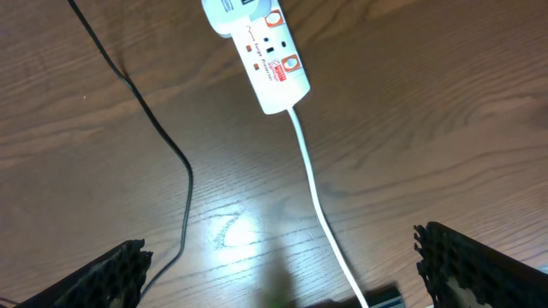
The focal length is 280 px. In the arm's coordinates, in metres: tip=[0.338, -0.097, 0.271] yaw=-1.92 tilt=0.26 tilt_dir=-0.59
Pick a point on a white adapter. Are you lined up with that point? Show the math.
White adapter: at (244, 20)
Spot straight below the gripper: (259, 141)
Gap right in the picture ~ -0.016 m
Gap up in the picture ~ 0.137 m
Picture right, in the arm's axes = (cos(yaw), sin(yaw)) = (cos(-1.92), sin(-1.92)) = (-0.342, -0.940)
Picture up, in the arm's axes = (-sin(yaw), cos(yaw)) = (0.940, -0.342)
Move = gap right * picture right + gap up * picture up = -0.016 * (-0.342, -0.940) + 0.137 * (0.940, -0.342) = (0.134, -0.032) m
Goal = tip + move = (0.338, -0.097) + (0.134, -0.032) = (0.472, -0.129) m
Length of the move = sqrt(0.134**2 + (-0.032)**2) = 0.138 m
Lined up (within 0.02 m)? 0.138 >= 0.02, so no
